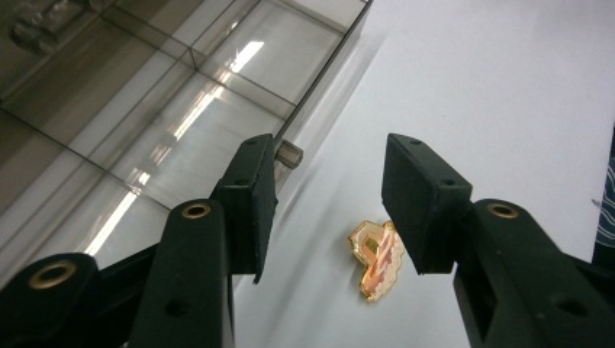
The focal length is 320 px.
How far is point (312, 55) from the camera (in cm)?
19.0
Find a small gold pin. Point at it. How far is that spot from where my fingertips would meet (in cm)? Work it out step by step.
Where the fingertips would meet: pixel (335, 179), depth ≈ 11.2 cm
Small gold pin: pixel (376, 245), depth ≈ 14.4 cm
Forward = object depth - fingertip depth = 14.4 - 11.2 = 3.2 cm
Right of the fingertips ≈ 2.1 cm
Down from the fingertips ≈ 3.1 cm
Distance = sqrt(forward^2 + right^2 + down^2) = sqrt(3.2^2 + 2.1^2 + 3.1^2) = 4.9 cm
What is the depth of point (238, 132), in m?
0.166
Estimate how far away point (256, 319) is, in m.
0.134
